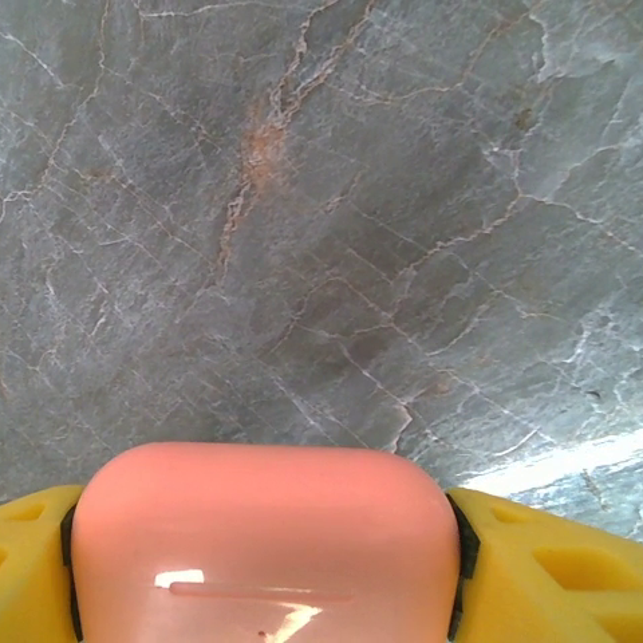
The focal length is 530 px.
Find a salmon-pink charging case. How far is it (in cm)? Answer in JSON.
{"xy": [208, 543], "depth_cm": 7.2}
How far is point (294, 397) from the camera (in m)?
0.14
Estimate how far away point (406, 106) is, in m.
0.11
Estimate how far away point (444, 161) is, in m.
0.11
